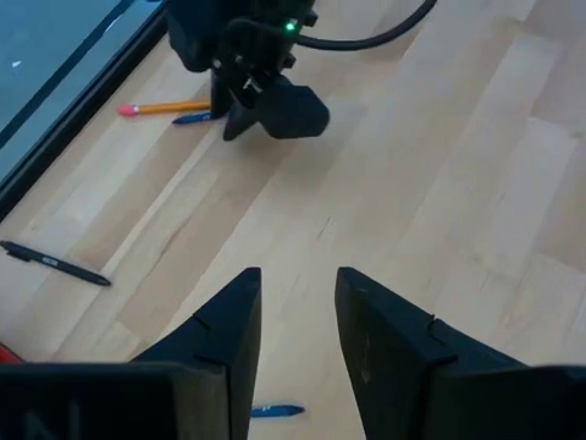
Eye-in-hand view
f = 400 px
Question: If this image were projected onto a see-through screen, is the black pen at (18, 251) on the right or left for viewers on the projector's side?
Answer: Left.

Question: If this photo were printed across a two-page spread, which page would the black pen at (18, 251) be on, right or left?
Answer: Left.

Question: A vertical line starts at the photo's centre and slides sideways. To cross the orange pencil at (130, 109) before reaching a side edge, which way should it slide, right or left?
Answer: Left.

